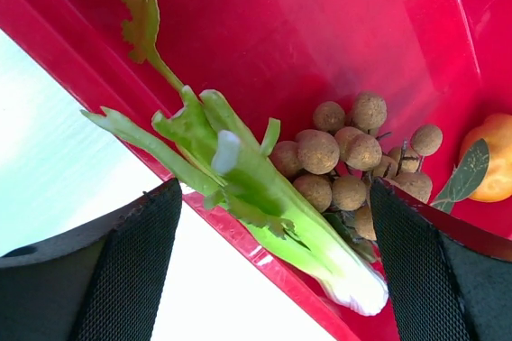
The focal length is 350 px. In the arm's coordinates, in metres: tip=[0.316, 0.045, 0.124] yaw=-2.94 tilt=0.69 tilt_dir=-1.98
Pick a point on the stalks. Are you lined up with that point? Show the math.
Stalks: pixel (257, 194)
Spot straight below the gripper: (270, 173)
Error right in the picture ≈ -0.006 m
Error up in the picture ≈ -0.009 m
Picture right, in the arm's axes = (cos(yaw), sin(yaw)) = (cos(-2.94), sin(-2.94)) = (-0.980, -0.200)
Picture up, in the arm's axes = (-sin(yaw), cos(yaw)) = (0.200, -0.980)
Move = error right × picture right + error up × picture up = -0.006 × (-0.980, -0.200) + (-0.009) × (0.200, -0.980) = (0.004, 0.010) m
New position = tip + move = (0.316, 0.045) + (0.004, 0.010) = (0.320, 0.055) m
Distance to move = √(0.004² + 0.010²) = 0.011 m
Lined up (within 0.02 m)? 0.011 < 0.02, so yes
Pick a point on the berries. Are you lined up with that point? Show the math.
Berries: pixel (364, 151)
Spot straight below the gripper: (270, 173)
Error right in the picture ≈ 0.080 m
Error up in the picture ≈ -0.015 m (measured parallel to the ground, though from here the point appears above the landing spot)
Picture right, in the arm's axes = (cos(yaw), sin(yaw)) = (cos(-2.94), sin(-2.94)) = (-0.980, -0.200)
Picture up, in the arm's axes = (-sin(yaw), cos(yaw)) = (0.200, -0.980)
Move = error right × picture right + error up × picture up = 0.080 × (-0.980, -0.200) + (-0.015) × (0.200, -0.980) = (-0.081, -0.001) m
New position = tip + move = (0.316, 0.045) + (-0.081, -0.001) = (0.235, 0.044) m
Distance to move = √((-0.081)² + (-0.001)²) = 0.081 m
Lined up (within 0.02 m)? 0.081 ≥ 0.02, so no
